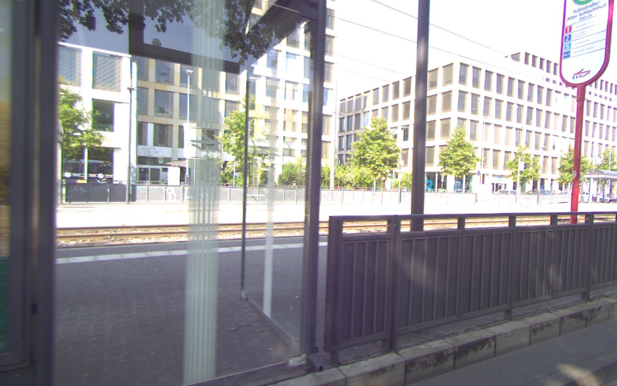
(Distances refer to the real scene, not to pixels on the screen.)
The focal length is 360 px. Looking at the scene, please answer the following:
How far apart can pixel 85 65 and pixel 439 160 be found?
4410 cm

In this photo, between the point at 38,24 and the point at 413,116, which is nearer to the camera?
the point at 38,24

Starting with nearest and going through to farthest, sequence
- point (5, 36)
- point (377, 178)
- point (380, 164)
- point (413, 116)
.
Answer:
point (5, 36), point (413, 116), point (380, 164), point (377, 178)

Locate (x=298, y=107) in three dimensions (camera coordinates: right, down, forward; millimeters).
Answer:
(-57, -512, 2243)

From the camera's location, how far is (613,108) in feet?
238

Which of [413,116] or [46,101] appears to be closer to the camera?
[46,101]

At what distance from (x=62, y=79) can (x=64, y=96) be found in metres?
0.07

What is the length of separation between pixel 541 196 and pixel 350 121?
4569 cm

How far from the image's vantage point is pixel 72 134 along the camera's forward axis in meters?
1.65

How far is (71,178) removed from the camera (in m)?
1.58

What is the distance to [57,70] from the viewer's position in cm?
159

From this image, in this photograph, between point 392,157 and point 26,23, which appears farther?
point 392,157

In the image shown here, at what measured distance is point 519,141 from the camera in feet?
156

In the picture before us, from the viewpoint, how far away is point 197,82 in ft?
6.34

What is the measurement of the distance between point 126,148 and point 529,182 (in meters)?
60.1

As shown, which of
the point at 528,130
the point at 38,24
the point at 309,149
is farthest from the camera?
the point at 528,130

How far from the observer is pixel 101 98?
5.51ft

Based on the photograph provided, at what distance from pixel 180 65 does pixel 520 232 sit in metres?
8.79

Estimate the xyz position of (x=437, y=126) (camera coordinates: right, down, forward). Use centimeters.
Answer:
(1915, -940, 5228)

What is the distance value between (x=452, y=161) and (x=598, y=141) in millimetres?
51187

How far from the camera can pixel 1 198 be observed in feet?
5.07

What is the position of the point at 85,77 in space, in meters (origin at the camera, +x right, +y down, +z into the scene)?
(-1.03, -0.51, 1.69)

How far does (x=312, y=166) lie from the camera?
226cm
